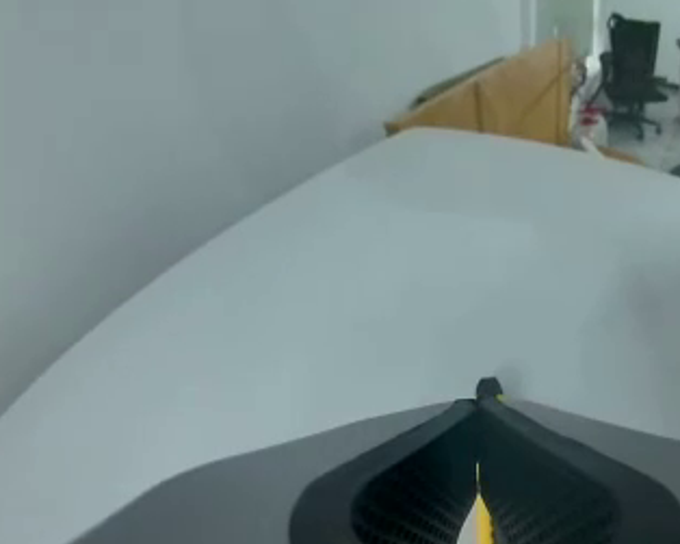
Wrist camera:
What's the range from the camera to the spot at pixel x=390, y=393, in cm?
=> 18.9 cm
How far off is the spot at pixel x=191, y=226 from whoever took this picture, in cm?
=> 48.1 cm
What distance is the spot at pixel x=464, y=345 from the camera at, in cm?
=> 19.2 cm
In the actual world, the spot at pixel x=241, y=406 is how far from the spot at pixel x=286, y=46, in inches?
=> 19.7 in
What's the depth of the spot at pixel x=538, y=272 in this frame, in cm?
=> 20.7 cm
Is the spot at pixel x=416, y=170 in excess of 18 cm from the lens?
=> yes
